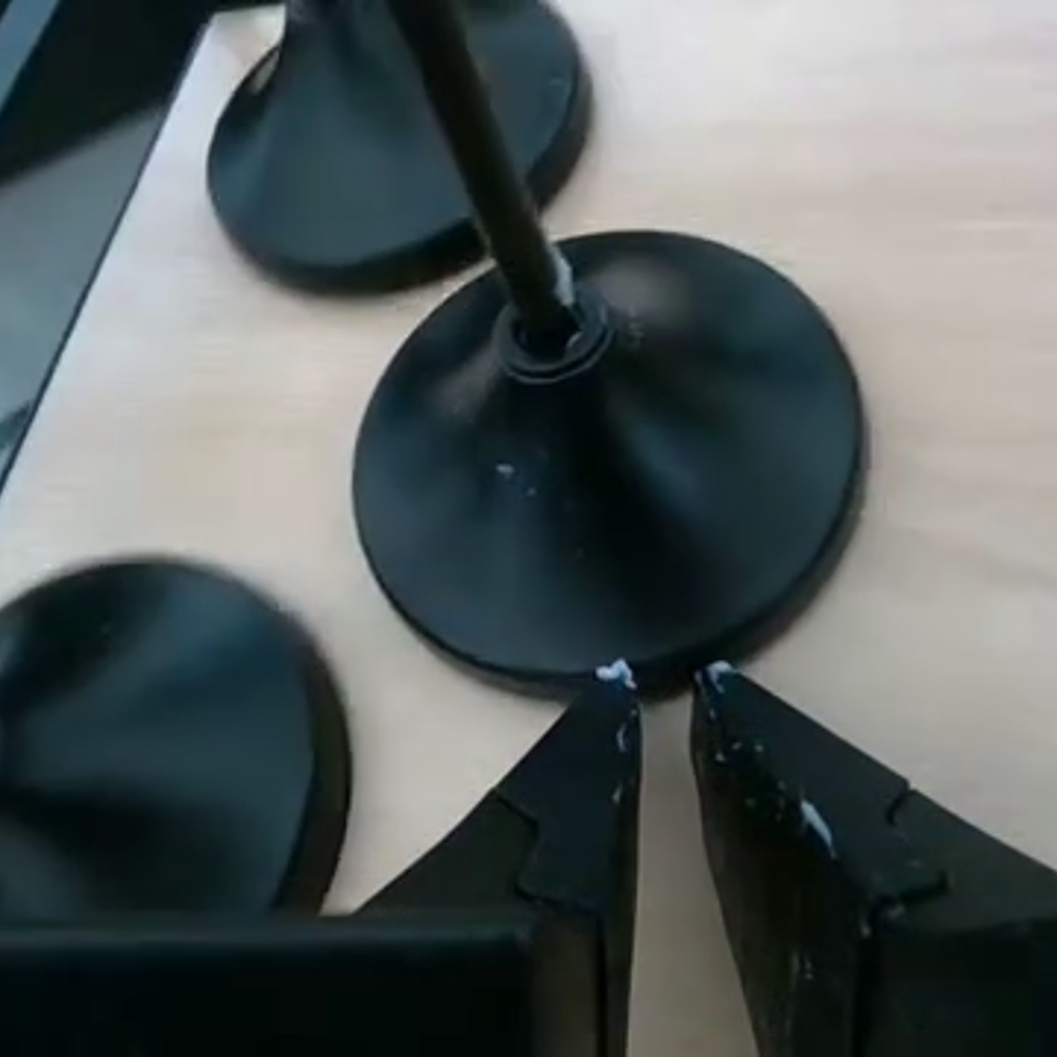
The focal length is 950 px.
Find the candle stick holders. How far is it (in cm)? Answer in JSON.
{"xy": [606, 453], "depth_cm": 12.4}
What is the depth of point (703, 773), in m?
0.100
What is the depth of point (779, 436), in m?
0.122
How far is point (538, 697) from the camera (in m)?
0.125
